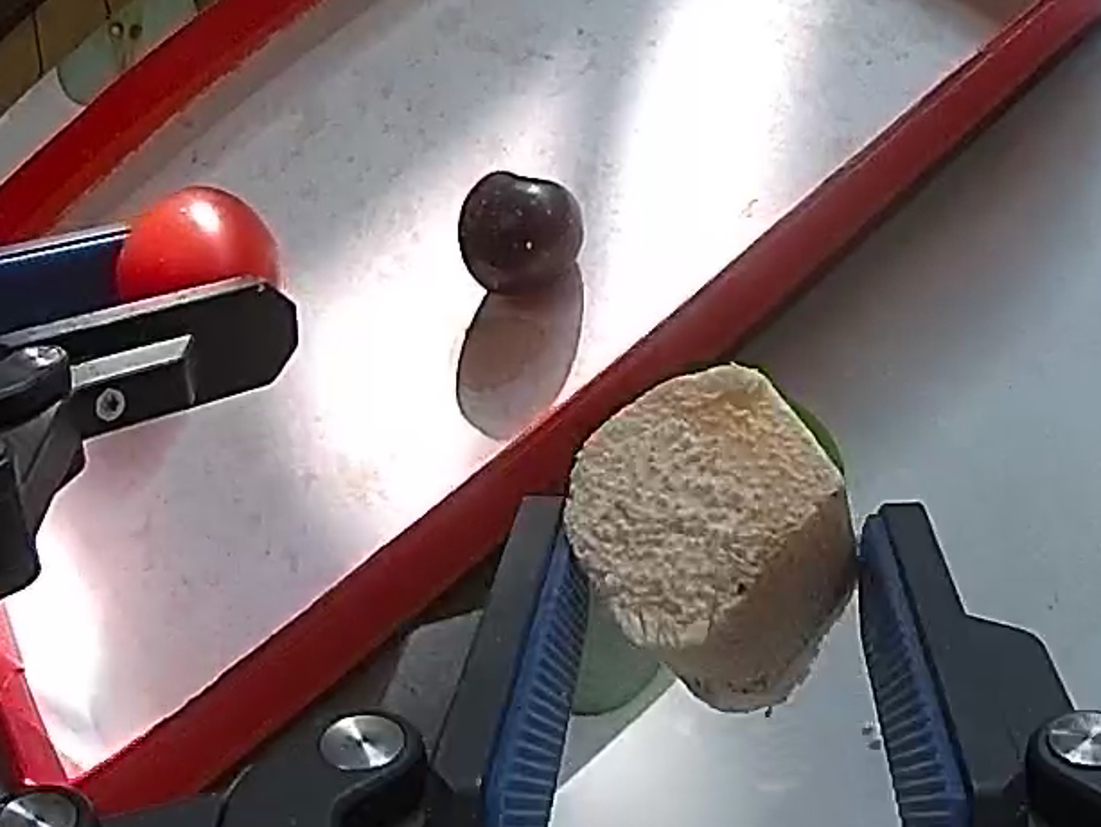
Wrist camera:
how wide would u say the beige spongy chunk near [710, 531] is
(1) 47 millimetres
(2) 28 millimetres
2
